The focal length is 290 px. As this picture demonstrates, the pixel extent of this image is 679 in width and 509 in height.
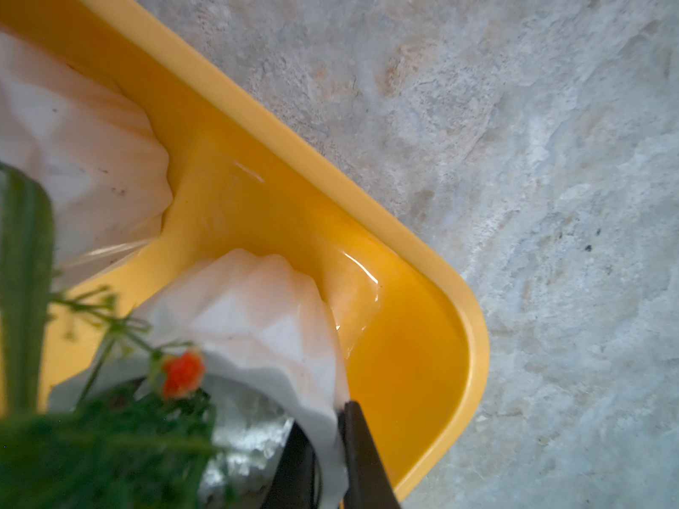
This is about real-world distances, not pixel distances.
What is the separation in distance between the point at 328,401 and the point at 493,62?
153mm

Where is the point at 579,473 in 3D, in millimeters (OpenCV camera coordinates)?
(177, 150, 213)

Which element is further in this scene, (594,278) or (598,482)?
(598,482)

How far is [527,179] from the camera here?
15.1 centimetres

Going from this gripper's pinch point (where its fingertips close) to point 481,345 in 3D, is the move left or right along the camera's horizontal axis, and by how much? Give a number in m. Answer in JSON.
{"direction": "right", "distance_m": 0.048}

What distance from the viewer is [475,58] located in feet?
0.439

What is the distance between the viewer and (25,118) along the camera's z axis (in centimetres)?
7.2

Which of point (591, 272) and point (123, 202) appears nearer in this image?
point (123, 202)

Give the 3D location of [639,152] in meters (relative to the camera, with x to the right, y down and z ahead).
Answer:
(0.158, -0.050, 0.154)

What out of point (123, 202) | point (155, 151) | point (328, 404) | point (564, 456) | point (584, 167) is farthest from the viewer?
point (564, 456)

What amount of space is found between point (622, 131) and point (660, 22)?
0.147 feet

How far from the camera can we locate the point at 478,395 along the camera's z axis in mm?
98

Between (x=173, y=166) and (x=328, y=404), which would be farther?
(x=173, y=166)

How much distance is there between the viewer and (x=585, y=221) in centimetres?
16.1

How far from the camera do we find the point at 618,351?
187 mm

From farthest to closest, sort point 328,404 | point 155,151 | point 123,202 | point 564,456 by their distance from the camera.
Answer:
point 564,456 → point 155,151 → point 123,202 → point 328,404

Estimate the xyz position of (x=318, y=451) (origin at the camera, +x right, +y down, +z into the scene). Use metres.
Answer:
(-0.006, 0.047, 0.074)

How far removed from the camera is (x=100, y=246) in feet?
0.313

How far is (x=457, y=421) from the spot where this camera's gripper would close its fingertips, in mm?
43

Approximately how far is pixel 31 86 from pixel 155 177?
48 mm

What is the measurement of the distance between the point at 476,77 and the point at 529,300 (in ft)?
0.388

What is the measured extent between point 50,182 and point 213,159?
65 millimetres

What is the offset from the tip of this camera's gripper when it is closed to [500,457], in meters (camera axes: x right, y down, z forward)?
(0.114, 0.081, 0.107)

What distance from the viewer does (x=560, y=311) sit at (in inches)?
6.87

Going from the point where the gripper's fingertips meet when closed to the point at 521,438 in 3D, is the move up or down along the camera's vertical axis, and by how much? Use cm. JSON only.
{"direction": "down", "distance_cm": 6.8}

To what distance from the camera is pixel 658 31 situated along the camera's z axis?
139 mm

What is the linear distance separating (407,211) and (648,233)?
0.468 ft
